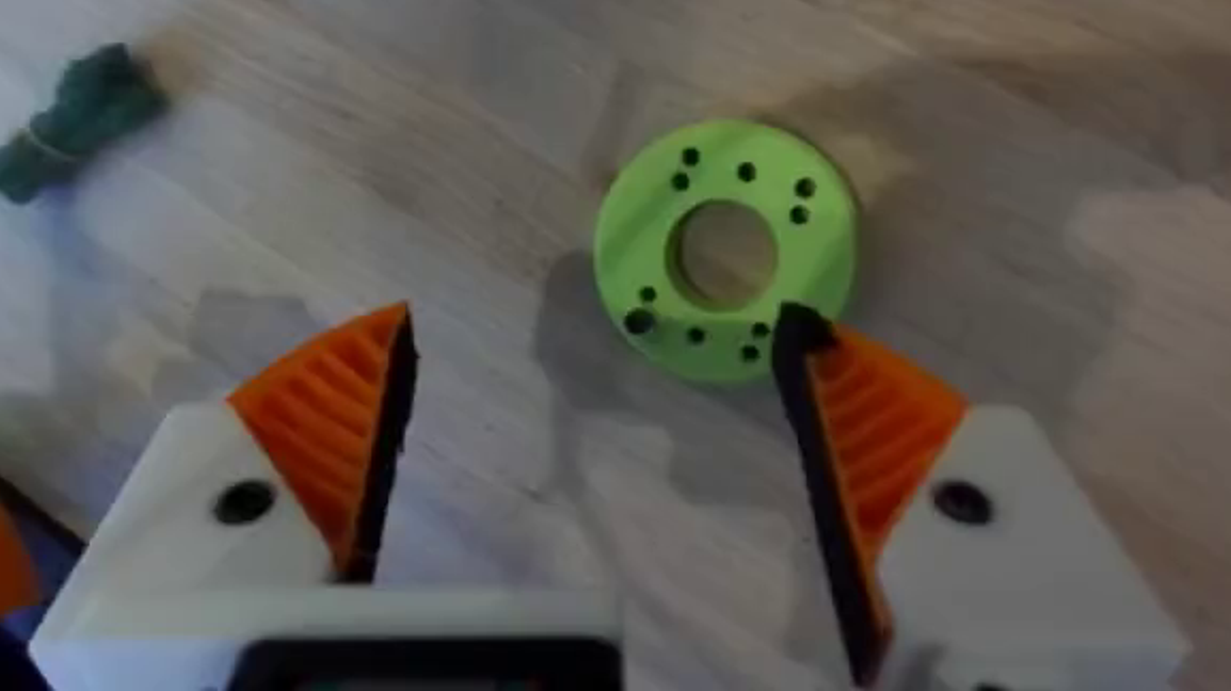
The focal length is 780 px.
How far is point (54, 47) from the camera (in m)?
0.352
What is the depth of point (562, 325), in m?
0.300
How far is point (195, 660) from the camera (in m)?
0.110
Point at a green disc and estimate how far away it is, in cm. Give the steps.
Location: (734, 161)
Endpoints: (725, 122), (725, 382)
Apparent span = 382 - 122 = 260 px
Physical span ≈ 8.6 cm
Distance from the camera = focal length * physical span / apparent span = 780 * 8.6 / 260 = 25.8 cm
